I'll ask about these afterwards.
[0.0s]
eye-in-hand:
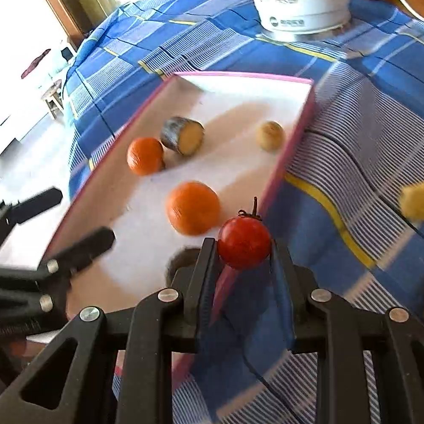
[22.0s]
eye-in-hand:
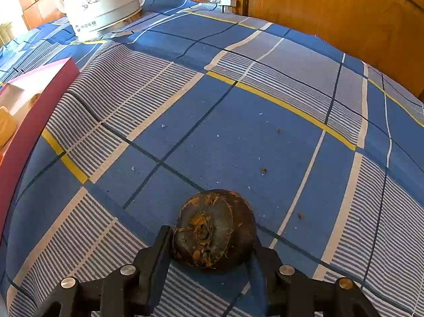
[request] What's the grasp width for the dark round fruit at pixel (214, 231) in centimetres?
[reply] 4.3
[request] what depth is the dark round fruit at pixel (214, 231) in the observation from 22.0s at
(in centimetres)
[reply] 9.5
